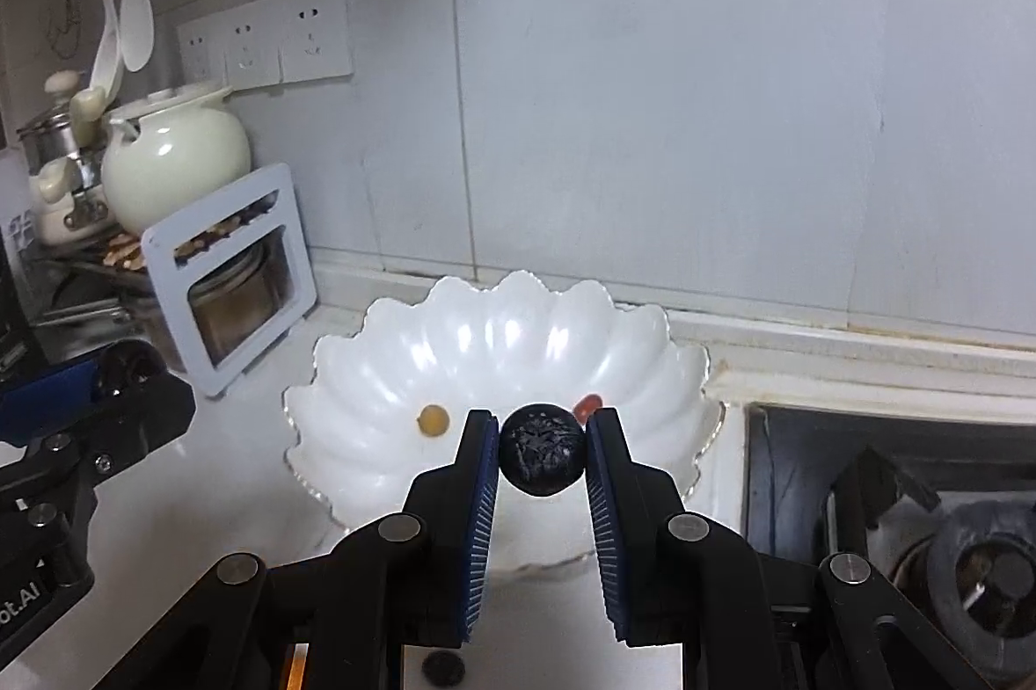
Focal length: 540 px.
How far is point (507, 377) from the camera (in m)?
0.43
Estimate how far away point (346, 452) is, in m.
0.34
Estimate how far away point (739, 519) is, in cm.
31.1
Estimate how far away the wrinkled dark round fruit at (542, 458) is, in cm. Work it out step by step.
Physical size ≈ 2.1 cm
Edges: (542, 404), (542, 496)
Size in pixels = 496 − 404 = 92 px
Distance = focal length × physical size / size in pixels = 540 × 2.1 / 92 = 12.3 cm
